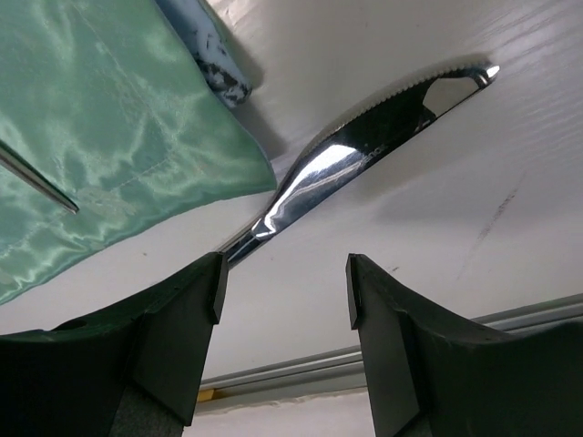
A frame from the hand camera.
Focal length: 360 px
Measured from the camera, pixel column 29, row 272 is 21.9 centimetres away.
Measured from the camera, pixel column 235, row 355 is 27.3 centimetres away.
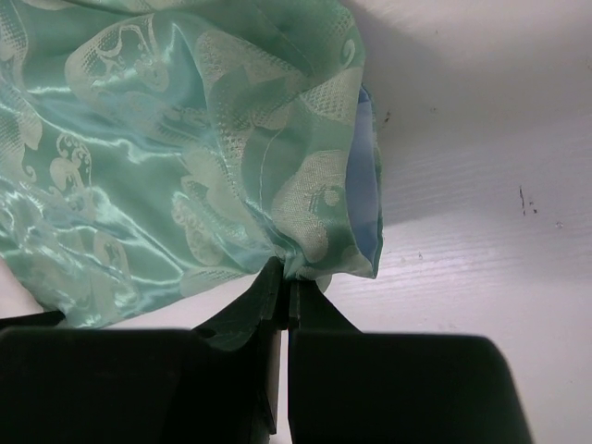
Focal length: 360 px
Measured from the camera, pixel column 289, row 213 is 12.7 centimetres away.
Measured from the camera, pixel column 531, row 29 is 13.5 centimetres away.
